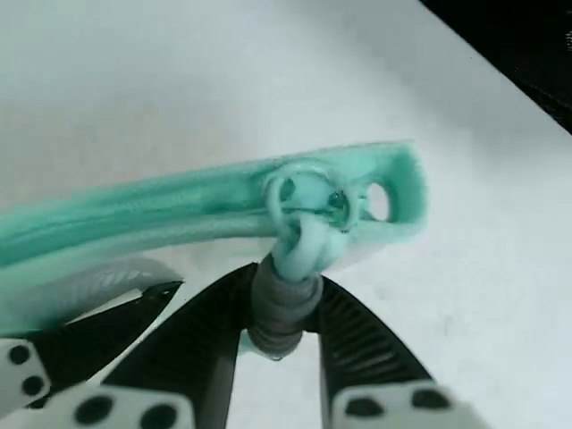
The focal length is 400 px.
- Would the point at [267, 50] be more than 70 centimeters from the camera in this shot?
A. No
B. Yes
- A.
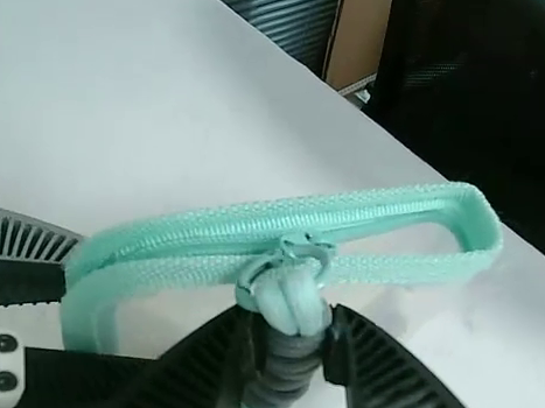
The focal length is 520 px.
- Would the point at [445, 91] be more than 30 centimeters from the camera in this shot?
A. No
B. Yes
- B.
